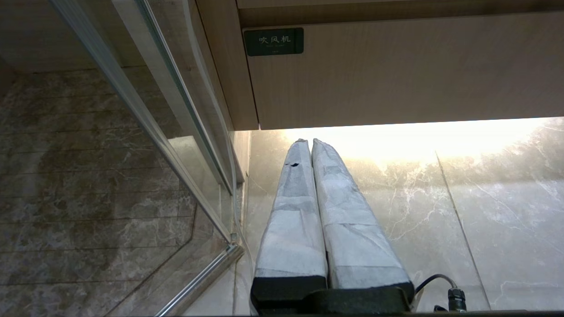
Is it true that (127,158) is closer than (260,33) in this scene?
No

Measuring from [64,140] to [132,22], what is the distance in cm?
80.9

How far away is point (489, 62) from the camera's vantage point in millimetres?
549

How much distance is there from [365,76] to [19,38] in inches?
46.09

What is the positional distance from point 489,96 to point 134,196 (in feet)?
2.955

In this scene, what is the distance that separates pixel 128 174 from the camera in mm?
863

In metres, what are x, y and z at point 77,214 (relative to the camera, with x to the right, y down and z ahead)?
(-0.552, 0.152, 0.797)

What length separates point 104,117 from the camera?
38.95 inches

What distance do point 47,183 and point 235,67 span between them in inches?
27.98

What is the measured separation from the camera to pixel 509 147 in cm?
87.9

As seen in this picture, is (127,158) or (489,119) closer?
(489,119)

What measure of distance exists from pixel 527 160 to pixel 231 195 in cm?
85.4

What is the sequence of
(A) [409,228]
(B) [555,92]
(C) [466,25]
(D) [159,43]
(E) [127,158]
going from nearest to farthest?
(D) [159,43] → (C) [466,25] → (B) [555,92] → (A) [409,228] → (E) [127,158]

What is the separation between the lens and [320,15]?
47.1cm

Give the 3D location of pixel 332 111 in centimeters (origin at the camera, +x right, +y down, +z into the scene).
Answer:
(11.2, -10.2, 65.5)

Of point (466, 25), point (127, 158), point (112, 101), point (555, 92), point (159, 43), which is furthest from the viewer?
point (112, 101)

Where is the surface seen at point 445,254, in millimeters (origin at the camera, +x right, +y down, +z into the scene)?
(406, 240, 722)

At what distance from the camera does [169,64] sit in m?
0.425

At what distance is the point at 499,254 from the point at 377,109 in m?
0.478

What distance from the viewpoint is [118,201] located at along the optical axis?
2.668 feet

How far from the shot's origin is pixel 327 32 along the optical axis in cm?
49.4

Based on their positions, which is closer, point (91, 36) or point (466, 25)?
point (91, 36)

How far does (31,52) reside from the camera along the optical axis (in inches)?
42.18
